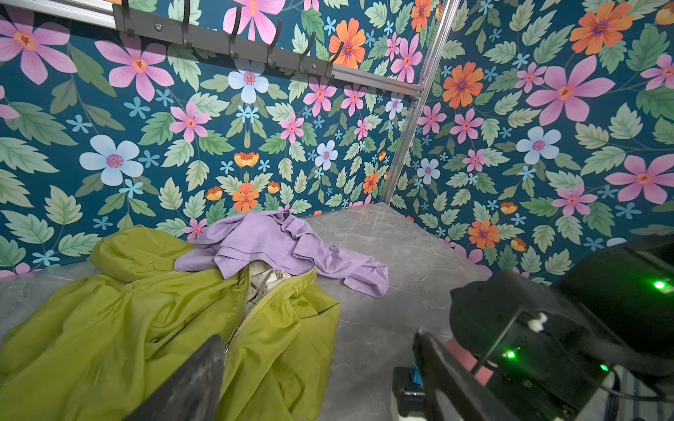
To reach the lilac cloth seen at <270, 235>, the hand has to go left.
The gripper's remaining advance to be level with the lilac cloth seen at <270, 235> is 33.3 cm.
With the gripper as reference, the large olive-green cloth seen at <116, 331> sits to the left.
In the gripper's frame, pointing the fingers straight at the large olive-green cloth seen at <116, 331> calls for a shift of 27.1 cm to the left and 18.1 cm down.
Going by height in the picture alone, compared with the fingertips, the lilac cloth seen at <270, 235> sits higher.
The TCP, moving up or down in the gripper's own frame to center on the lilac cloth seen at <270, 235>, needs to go 15.7 cm down.
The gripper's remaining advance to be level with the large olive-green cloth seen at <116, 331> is 15.3 cm.
